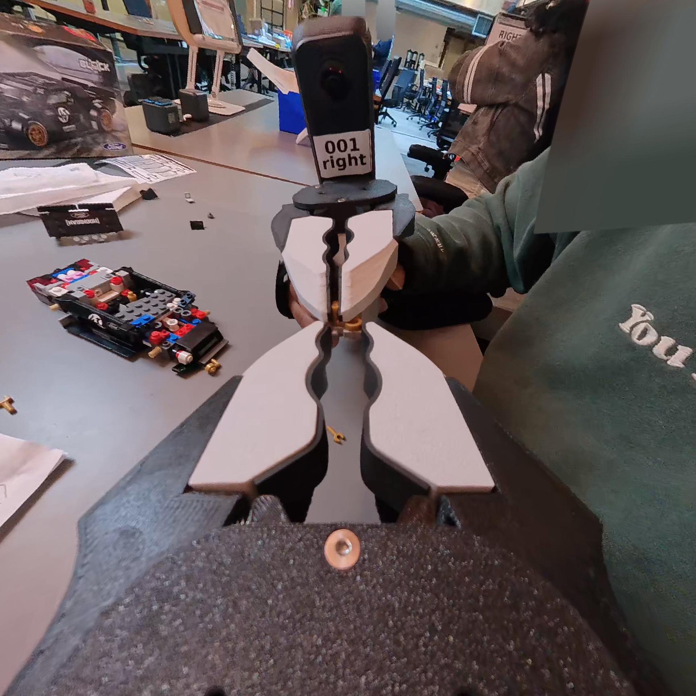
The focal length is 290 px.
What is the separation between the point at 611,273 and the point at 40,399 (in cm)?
39.3

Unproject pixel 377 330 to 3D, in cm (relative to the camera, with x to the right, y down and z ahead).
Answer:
(1.2, -0.7, 11.7)

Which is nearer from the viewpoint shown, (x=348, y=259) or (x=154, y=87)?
(x=348, y=259)

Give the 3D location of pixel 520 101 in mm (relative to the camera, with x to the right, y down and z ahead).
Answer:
(444, -633, 750)

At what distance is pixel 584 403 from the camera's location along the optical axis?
184 millimetres

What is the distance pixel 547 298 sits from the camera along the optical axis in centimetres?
23.6

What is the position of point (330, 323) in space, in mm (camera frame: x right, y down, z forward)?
(-8, -11, 133)

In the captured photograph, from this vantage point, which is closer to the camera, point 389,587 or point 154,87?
point 389,587

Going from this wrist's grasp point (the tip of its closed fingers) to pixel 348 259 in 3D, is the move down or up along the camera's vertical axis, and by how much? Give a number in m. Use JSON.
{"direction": "up", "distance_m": 0.033}

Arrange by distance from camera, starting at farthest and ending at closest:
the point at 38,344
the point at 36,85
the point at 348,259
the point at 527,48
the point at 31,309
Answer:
the point at 527,48
the point at 36,85
the point at 31,309
the point at 38,344
the point at 348,259

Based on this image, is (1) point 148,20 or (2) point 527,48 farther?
(1) point 148,20

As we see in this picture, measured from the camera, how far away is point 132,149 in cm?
51.4

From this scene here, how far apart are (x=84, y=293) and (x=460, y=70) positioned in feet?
3.394

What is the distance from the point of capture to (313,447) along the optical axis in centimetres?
7.1

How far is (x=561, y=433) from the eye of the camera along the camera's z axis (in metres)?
0.190

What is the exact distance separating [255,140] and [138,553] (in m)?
0.944

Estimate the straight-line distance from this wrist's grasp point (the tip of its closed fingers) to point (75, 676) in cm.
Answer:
12.3

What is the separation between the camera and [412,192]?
0.735 metres

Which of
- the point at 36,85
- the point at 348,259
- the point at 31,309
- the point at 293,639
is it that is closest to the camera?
the point at 293,639

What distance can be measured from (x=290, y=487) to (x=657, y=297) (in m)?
0.220

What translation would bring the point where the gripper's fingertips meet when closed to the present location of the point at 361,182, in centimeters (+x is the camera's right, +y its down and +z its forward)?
(1.1, -11.5, 7.6)

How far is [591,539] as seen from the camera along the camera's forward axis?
0.505 ft

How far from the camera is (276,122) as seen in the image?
0.996 meters

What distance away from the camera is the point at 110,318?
22.3cm

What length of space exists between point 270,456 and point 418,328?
290mm

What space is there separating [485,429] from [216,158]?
0.740 metres

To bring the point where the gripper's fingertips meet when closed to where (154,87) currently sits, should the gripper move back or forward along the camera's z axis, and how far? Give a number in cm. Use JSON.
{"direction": "forward", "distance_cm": 278.6}
